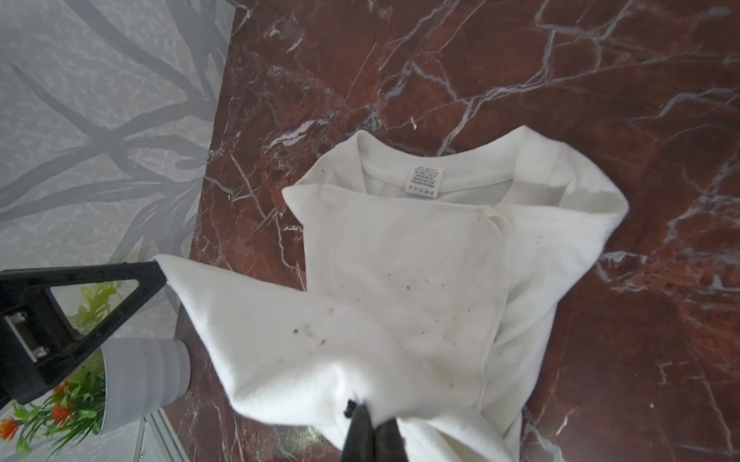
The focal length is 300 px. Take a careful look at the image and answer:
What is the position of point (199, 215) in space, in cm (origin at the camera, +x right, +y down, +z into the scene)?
(-29.7, -2.4, 52.7)

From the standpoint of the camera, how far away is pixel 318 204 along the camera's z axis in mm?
313

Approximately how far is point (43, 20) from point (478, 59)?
55.4 cm

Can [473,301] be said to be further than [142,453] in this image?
No

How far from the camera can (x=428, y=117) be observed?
26.7cm

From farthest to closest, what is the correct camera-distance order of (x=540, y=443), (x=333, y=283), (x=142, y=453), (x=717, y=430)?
(x=142, y=453), (x=333, y=283), (x=540, y=443), (x=717, y=430)

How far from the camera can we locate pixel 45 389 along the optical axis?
0.159m

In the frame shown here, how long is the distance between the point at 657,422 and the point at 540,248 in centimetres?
10.5

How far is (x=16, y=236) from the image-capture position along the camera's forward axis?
434 millimetres

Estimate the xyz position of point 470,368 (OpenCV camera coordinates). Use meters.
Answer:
(0.072, 0.092, 0.211)

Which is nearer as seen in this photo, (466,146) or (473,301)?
(473,301)

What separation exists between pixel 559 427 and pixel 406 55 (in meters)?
0.300

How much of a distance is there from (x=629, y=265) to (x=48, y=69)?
26.63 inches

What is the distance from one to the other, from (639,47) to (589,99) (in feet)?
0.107

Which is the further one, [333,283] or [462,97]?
[333,283]

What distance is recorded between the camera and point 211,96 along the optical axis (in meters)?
0.573

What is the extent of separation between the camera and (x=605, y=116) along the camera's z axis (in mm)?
189

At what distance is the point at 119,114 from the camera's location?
1.594 ft

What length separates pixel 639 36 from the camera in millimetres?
184

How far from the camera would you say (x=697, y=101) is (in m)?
0.165

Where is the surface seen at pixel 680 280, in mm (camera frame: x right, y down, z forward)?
(168, 25, 162)

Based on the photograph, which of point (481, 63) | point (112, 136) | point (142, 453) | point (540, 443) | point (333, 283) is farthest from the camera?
point (142, 453)

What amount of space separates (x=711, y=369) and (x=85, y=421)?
0.632m
